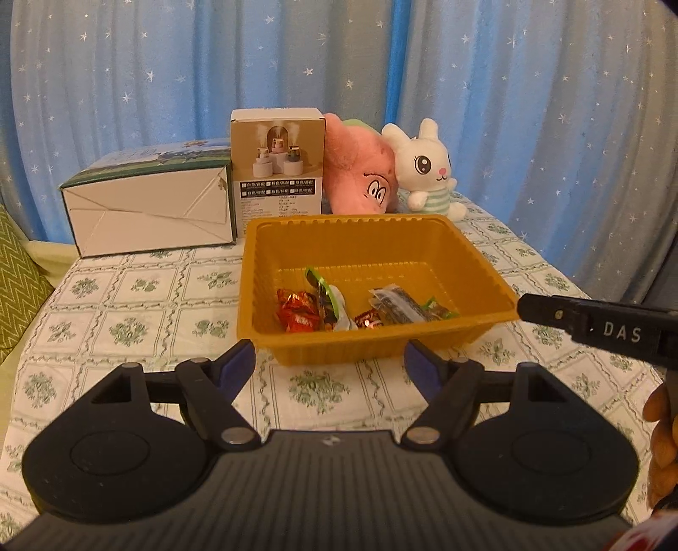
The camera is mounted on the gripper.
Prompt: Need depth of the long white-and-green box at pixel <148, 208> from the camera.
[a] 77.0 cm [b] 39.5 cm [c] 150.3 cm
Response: [b]

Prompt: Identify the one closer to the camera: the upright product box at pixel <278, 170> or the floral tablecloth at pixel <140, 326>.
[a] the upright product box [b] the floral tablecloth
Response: [b]

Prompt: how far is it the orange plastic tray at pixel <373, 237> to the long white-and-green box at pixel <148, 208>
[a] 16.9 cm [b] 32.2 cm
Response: [b]

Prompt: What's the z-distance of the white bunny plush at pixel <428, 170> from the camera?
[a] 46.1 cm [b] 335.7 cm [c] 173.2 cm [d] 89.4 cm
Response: [a]

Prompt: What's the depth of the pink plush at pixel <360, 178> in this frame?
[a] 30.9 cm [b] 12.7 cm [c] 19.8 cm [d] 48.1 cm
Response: [d]

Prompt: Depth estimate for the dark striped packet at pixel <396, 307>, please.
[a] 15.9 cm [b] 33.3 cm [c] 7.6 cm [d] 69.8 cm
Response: [b]

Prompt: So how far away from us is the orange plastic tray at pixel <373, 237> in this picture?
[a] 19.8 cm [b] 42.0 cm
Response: [b]

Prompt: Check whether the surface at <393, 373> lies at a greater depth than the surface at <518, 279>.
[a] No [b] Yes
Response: [a]

